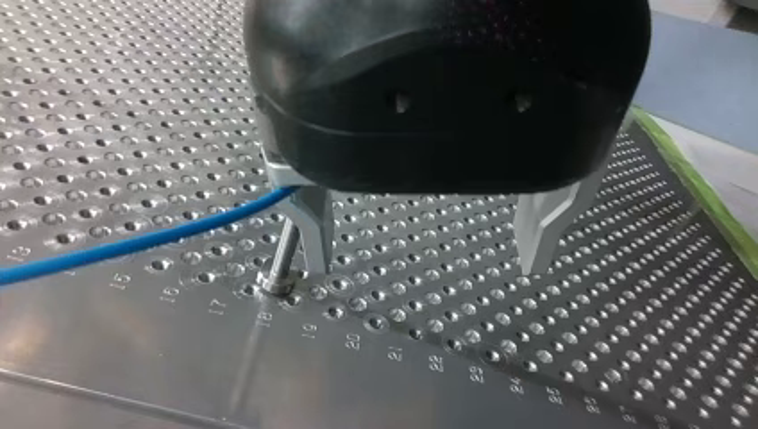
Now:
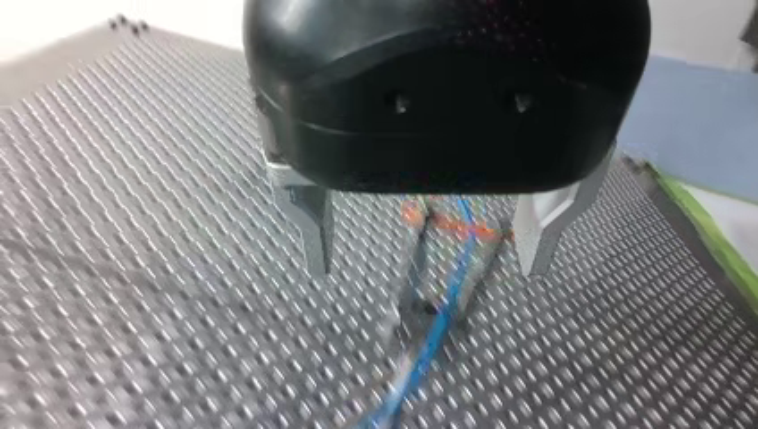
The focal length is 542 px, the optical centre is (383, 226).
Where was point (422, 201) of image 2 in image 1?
hidden
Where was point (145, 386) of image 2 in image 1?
[41, 171]
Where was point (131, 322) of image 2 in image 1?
[33, 117]
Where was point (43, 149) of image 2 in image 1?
out of view
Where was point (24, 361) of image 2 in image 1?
out of view
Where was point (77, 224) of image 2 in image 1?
out of view
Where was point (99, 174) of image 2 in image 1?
out of view
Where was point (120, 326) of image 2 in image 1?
[20, 119]
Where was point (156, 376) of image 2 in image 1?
[55, 164]
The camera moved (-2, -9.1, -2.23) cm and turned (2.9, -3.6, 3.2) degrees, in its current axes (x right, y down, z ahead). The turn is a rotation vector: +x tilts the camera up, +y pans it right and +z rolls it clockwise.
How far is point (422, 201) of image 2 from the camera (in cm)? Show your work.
Same point in image 1: hidden, so can't triangulate
Depth by eye ≈ 55.3 cm
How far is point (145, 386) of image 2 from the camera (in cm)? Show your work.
Same point in image 1: (41, 171)
Lens distortion: small
Corrected for the turn = (41, 171) rotated by (-2.9, 3.6, -3.2) degrees = (86, 218)
Disparity in y = 218 - 386 = -168 px
Pixels from centre = 218 - 226 = -8 px
Depth = (focal length * move down - pixels from centre * move ahead) / disparity = (542 * (-9.1) - (-8) * (-2.23)) / (-168) = (-4932.2 - 17.84) / (-168) = -4950.04 / (-168) = 29.5 cm
